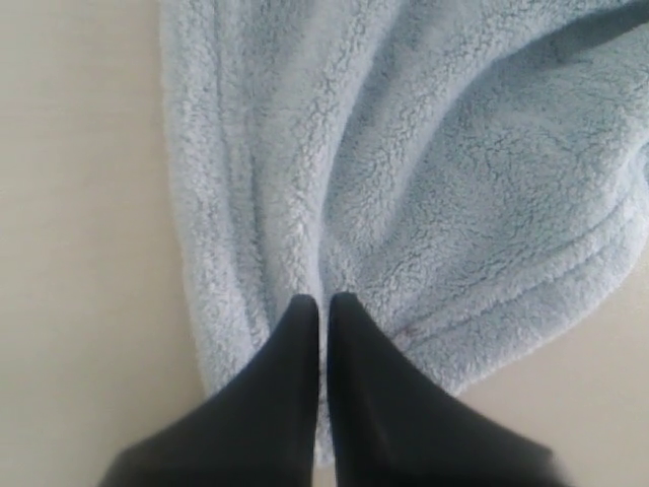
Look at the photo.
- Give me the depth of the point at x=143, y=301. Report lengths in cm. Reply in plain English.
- The point at x=143, y=301 appears at a camera distance of 15.0cm.
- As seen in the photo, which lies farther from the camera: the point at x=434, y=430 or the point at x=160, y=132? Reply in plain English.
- Of the pair the point at x=434, y=430 and the point at x=160, y=132, the one farther out is the point at x=160, y=132.
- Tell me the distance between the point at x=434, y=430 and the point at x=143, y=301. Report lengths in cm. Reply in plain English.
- Measured in 3D, the distance from the point at x=434, y=430 to the point at x=143, y=301 is 11.1cm.
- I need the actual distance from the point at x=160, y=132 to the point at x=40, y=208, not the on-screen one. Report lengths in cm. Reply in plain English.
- The real-world distance between the point at x=160, y=132 and the point at x=40, y=208 is approximately 4.0cm.
